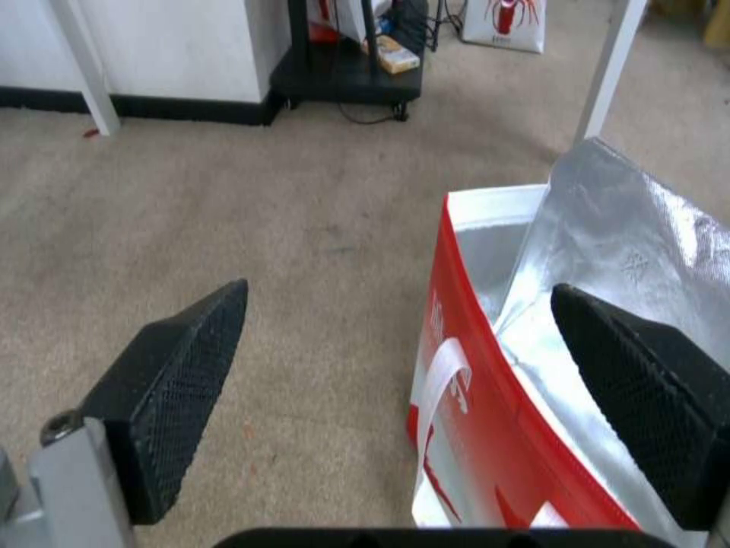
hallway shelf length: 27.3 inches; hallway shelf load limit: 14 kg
Camera distance of the cart at x=347, y=73? Reply in plain English.
The range from the camera to the cart at x=347, y=73 is 102.4cm.

Farther one, point x=83, y=256 or point x=90, y=352? Reply in plain English.
Measured from the camera, the farther of point x=83, y=256 and point x=90, y=352 is point x=83, y=256.

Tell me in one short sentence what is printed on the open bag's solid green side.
The open bag's side is red and white rather than solid green, and it has white lettering on it.

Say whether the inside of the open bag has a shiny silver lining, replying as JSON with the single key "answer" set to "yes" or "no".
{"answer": "yes"}

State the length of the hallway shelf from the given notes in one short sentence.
The hallway shelf is 27.3 inches long.

nearer the camera? point x=484, y=97 or point x=596, y=93
Reply in plain English.
Point x=484, y=97 and point x=596, y=93 differ in depth, and the closer of them is point x=596, y=93.

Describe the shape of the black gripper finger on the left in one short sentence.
It is a wedge that tapers toward its tip.

I'm trying to tell which is farther from the camera, point x=419, y=212 or point x=232, y=93. Reply in plain English.
Of point x=419, y=212 and point x=232, y=93, the one farther from the camera is point x=232, y=93.

